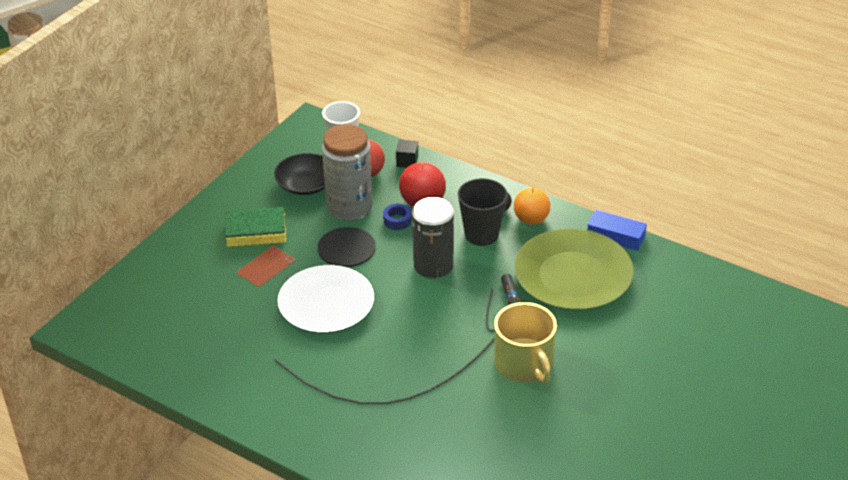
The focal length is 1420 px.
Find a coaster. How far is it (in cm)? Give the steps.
Location: (346, 247)
Endpoints: (317, 247), (375, 247)
Size in the image = 375 - 317 = 58 px
Real size ≈ 9.6 cm
Depth = focal length · real size / size in the image = 1420 · 9.6 / 58 = 235.0 cm
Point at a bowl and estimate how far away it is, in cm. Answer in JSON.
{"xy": [301, 174], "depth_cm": 250.3}
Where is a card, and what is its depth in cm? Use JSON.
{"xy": [265, 266], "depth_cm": 232.7}
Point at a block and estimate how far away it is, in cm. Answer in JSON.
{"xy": [406, 153], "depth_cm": 249.8}
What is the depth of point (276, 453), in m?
2.03
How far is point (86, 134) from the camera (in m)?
2.28
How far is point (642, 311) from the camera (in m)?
2.24
